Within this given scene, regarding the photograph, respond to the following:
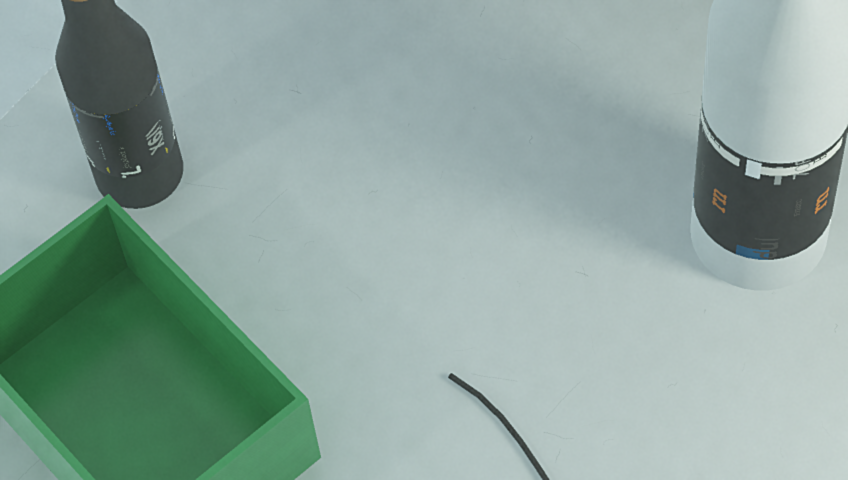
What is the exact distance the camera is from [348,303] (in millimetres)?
1517

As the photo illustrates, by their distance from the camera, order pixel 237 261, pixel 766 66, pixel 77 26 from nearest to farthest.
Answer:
1. pixel 766 66
2. pixel 77 26
3. pixel 237 261

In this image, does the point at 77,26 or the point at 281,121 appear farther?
the point at 281,121

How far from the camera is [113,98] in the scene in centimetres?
144.7

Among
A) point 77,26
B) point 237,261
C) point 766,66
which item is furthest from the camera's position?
point 237,261

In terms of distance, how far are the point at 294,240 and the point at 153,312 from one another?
0.103m

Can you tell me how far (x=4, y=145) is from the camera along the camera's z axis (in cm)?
159.2

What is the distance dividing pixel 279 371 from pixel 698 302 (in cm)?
28.2

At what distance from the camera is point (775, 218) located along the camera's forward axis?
1.426 meters

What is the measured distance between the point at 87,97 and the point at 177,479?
0.242 meters

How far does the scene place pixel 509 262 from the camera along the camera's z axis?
1.526 meters

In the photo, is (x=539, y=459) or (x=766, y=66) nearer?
(x=766, y=66)

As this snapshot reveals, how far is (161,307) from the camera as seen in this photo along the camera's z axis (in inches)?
59.83

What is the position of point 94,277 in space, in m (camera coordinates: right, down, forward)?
(-0.211, 0.024, 1.515)

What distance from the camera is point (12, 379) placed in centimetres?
150.0

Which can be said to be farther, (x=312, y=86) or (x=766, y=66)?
(x=312, y=86)

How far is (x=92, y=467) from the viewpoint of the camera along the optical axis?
1.466 meters

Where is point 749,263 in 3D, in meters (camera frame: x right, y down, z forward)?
(0.204, 0.015, 1.478)

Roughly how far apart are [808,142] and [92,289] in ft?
1.555

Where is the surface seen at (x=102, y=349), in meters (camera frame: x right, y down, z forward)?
(-0.205, 0.070, 1.507)

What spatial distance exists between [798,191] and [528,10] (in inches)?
11.68

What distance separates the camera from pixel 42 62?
8.192 ft

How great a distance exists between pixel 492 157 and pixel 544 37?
0.102 m
